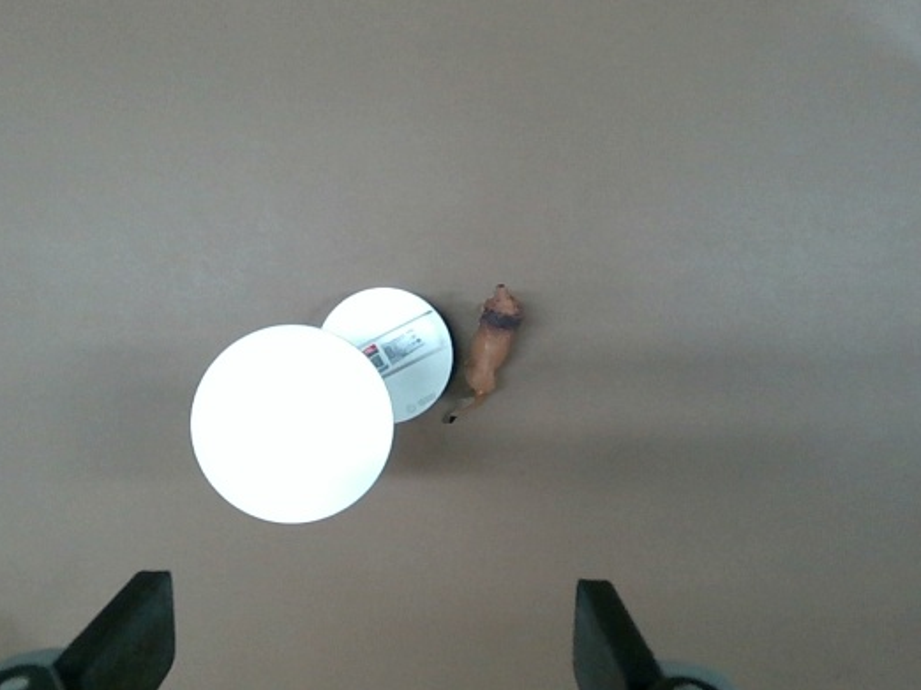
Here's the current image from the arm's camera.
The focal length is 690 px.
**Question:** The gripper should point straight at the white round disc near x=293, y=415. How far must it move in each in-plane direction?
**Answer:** 6.3 cm left, then 0.9 cm up

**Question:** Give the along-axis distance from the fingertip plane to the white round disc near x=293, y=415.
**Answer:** approximately 23.7 cm

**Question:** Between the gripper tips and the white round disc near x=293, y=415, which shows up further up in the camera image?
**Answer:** the white round disc near x=293, y=415

